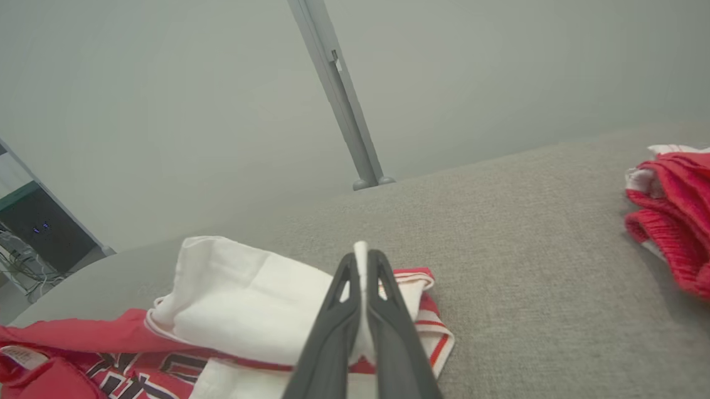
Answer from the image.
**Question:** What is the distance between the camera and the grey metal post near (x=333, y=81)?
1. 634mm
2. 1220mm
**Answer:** 1

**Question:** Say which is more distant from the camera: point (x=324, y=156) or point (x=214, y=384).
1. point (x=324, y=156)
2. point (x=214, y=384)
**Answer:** 1

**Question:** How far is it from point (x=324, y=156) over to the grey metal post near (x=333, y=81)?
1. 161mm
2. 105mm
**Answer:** 1

